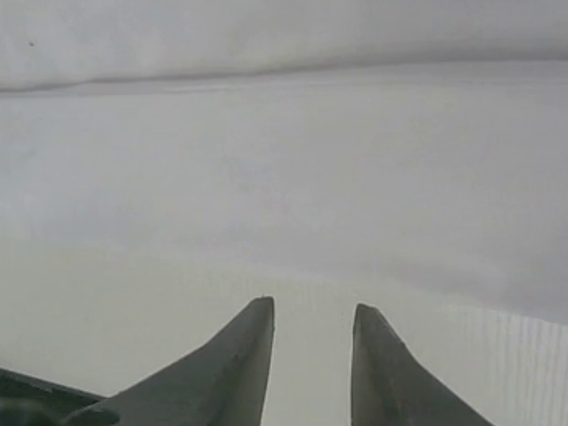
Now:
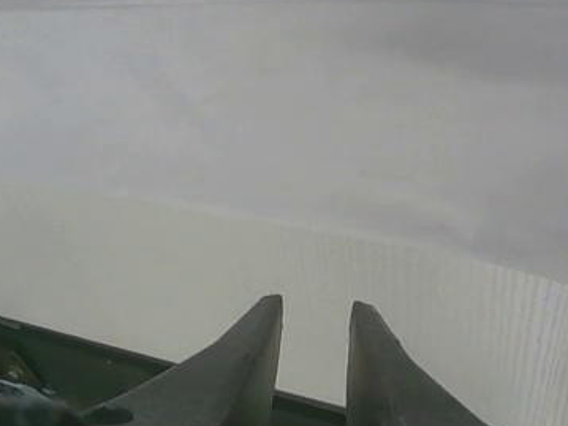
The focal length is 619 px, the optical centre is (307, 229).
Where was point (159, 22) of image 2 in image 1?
[225, 104]
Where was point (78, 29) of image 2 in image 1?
[154, 110]
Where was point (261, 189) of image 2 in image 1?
[307, 250]
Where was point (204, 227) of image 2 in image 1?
[251, 287]
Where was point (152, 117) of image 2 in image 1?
[212, 186]
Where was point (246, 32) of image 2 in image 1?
[300, 111]
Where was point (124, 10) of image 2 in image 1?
[196, 94]
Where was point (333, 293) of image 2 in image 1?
hidden
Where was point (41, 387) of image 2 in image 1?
out of view
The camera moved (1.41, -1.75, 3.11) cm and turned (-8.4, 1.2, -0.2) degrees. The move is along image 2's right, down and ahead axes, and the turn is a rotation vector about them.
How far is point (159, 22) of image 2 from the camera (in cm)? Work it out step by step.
Match in image 1: (225, 104)
Lens distortion: small
Corrected for the turn = (225, 104) rotated by (8.4, -1.2, 0.2) degrees = (209, 5)
Disparity in x = 209 - 159 = 50 px
Pixels from centre = 209 - 307 = -98 px
Depth = (focal length * move right - pixels from centre * move ahead) / disparity = (619 * 1.41 - (-98) * 3.11) / 50 = (872.79 - (-304.78)) / 50 = 1177.57 / 50 = 23.6 cm
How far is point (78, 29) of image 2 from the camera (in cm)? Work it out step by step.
Match in image 1: (154, 110)
Lens distortion: small
Corrected for the turn = (154, 110) rotated by (8.4, -1.2, 0.2) degrees = (134, 11)
Disparity in x = 134 - 78 = 56 px
Pixels from centre = 134 - 307 = -173 px
Depth = (focal length * move right - pixels from centre * move ahead) / disparity = (619 * 1.41 - (-173) * 3.11) / 56 = (872.79 - (-538.03)) / 56 = 1410.82 / 56 = 25.2 cm
